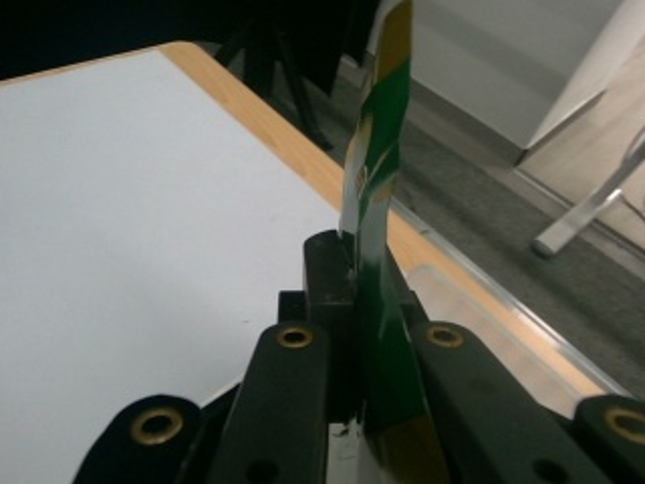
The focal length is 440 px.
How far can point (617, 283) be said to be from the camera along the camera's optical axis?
52.64 inches

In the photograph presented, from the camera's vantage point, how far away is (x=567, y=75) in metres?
1.34

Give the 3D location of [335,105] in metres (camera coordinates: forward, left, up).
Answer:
(1.649, -0.047, 0.512)

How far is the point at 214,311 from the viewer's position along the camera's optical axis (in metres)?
0.30

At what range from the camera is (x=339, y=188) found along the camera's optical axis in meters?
0.44

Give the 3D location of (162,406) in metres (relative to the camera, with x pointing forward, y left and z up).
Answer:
(0.060, 0.022, -0.023)

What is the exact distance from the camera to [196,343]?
0.29 meters

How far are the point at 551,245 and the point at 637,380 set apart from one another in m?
0.41

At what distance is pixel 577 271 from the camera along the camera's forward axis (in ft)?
4.38

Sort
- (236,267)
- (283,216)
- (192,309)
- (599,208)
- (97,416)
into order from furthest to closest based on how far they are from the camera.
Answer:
(599,208)
(283,216)
(236,267)
(192,309)
(97,416)

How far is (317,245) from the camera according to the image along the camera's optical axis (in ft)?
0.35

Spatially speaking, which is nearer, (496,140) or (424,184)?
(424,184)

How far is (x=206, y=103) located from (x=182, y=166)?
0.10 m

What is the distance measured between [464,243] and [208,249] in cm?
110.9

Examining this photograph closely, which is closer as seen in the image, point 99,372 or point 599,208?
point 99,372

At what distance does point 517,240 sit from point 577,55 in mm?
560

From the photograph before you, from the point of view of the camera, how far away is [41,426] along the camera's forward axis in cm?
23.9

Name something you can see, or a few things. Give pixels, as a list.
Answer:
- packet (375, 202)
